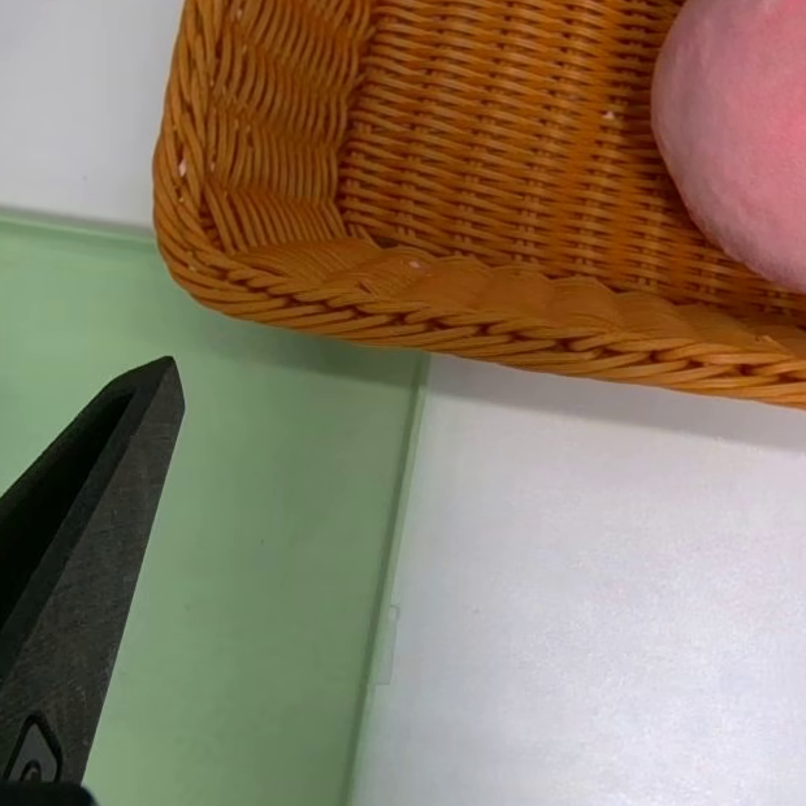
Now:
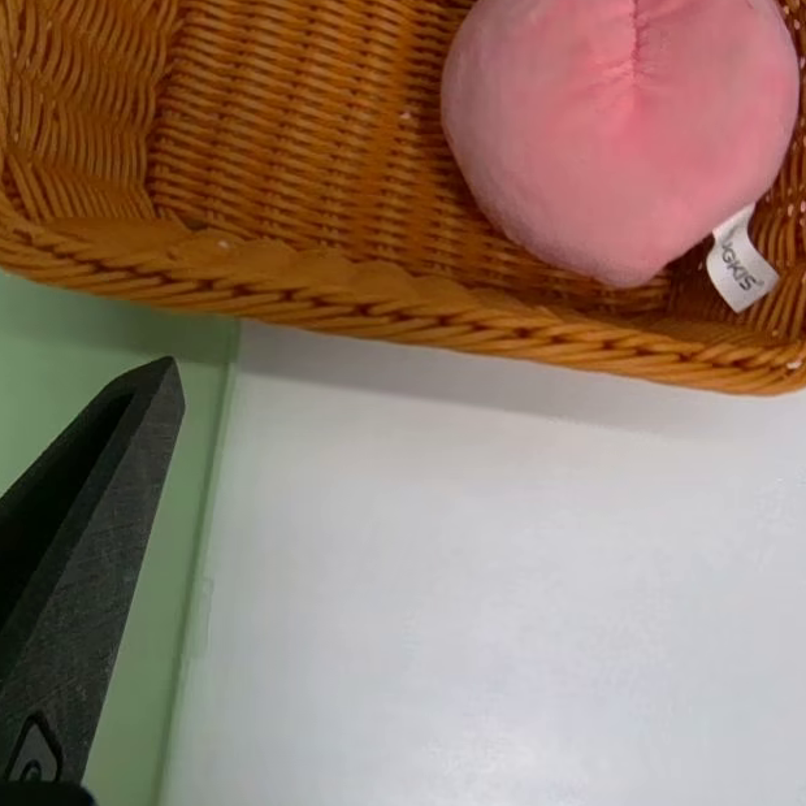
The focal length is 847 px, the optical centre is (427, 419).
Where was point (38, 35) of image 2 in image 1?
[234, 61]
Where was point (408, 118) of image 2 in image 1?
[612, 118]
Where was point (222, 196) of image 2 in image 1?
[413, 211]
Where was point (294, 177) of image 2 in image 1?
[487, 188]
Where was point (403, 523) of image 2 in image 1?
[597, 556]
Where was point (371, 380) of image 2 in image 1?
[565, 402]
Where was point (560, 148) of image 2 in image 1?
[795, 156]
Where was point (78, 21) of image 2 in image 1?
[272, 41]
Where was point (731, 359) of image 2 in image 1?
out of view
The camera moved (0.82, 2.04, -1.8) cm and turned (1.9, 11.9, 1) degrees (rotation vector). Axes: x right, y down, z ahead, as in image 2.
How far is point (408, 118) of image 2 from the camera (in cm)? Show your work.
Same point in image 1: (612, 118)
Lens distortion: small
Corrected for the turn = (612, 118) rotated by (-1.9, -11.9, -1) degrees = (427, 154)
Shift in y = 154 - 118 = 36 px
Pixels from centre = 154 - 419 = -265 px
Depth = (focal length * move down - pixels from centre * move ahead) / shift = (847 * 2.04 - (-265) * (-1.8)) / 36 = (1727.88 - 477) / 36 = 1250.88 / 36 = 34.7 cm
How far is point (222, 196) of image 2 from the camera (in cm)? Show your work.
Same point in image 1: (413, 211)
Lens distortion: small
Corrected for the turn = (413, 211) rotated by (-1.9, -11.9, -1) degrees = (231, 238)
Shift in y = 238 - 196 = 42 px
Pixels from centre = 238 - 419 = -181 px
Depth = (focal length * move down - pixels from centre * move ahead) / shift = (847 * 2.04 - (-181) * (-1.8)) / 42 = (1727.88 - 325.8) / 42 = 1402.08 / 42 = 33.4 cm
